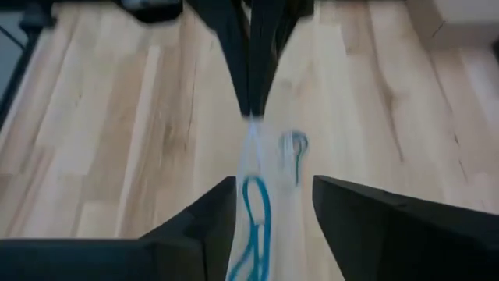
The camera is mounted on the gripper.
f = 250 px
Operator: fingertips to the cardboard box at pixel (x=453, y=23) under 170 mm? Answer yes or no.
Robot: No.
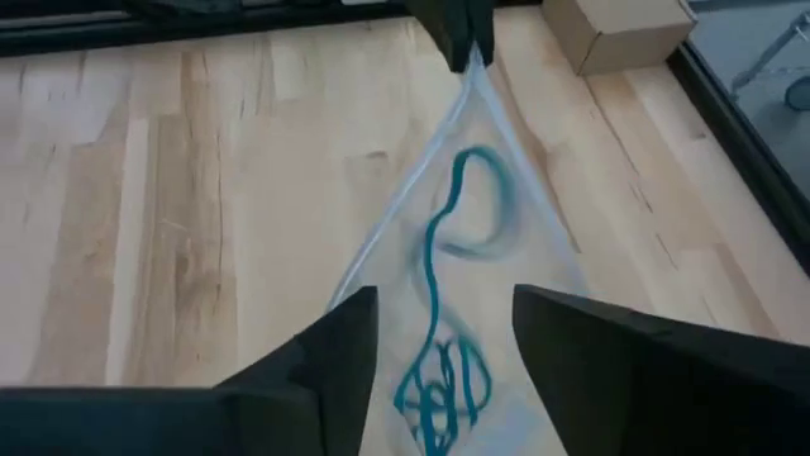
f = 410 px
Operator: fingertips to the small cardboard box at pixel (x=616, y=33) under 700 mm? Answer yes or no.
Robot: Yes.
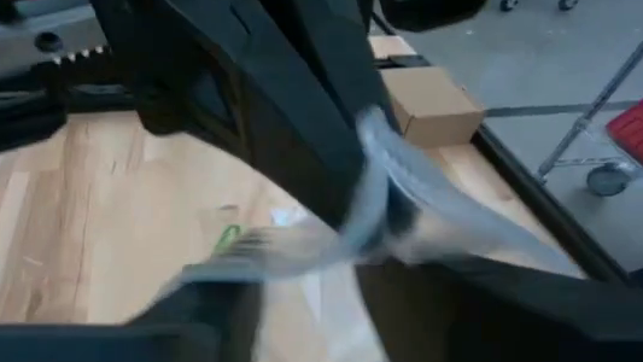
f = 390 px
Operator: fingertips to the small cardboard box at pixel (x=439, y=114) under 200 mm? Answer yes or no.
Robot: No.
